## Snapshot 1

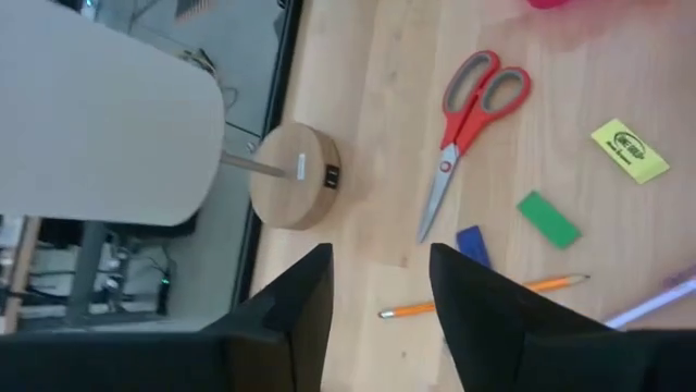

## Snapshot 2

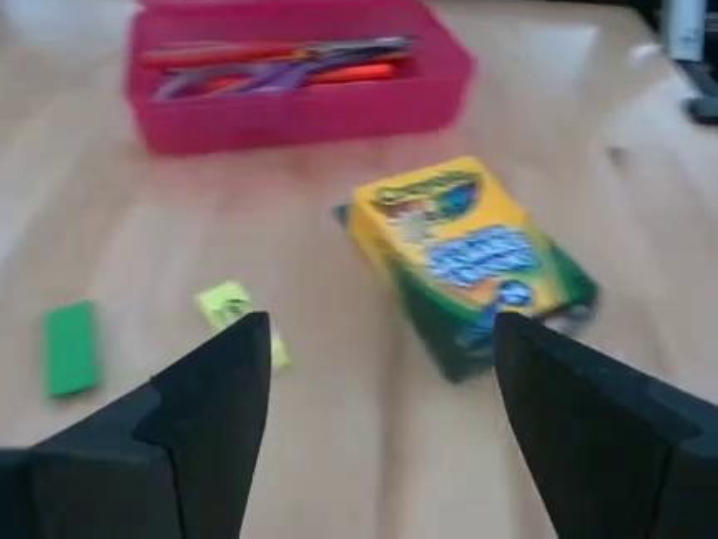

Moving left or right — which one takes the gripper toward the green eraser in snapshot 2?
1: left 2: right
1
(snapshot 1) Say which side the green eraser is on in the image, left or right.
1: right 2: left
1
